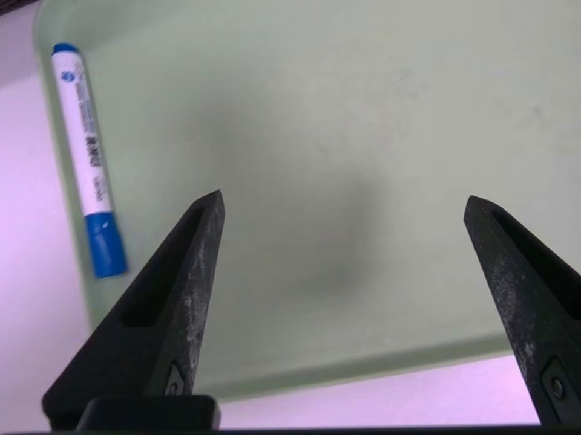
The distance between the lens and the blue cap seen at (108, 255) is 22.7 cm.
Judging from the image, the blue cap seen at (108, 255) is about 3.8 cm long.
